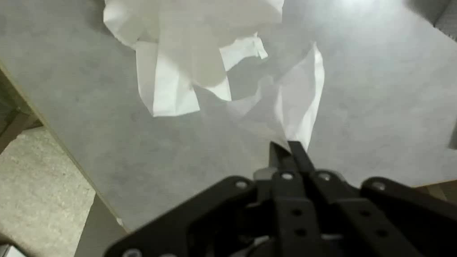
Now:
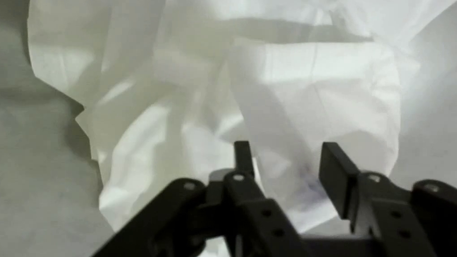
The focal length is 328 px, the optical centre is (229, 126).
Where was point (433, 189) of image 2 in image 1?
on the gripper
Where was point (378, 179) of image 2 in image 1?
on the gripper
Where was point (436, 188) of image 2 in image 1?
on the gripper
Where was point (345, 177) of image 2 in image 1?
on the gripper
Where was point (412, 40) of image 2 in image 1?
out of view
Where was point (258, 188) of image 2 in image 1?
on the gripper
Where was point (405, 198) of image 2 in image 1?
on the gripper
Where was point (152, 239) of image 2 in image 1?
on the gripper
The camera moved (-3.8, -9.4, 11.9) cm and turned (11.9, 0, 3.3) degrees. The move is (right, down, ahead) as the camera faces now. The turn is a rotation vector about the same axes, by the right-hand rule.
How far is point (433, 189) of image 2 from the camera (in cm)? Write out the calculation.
Match in image 1: it moves with the camera, so can't triangulate
Depth ≈ 11.7 cm
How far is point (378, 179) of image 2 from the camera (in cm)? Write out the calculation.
Match in image 1: it moves with the camera, so can't triangulate
Depth ≈ 12.5 cm
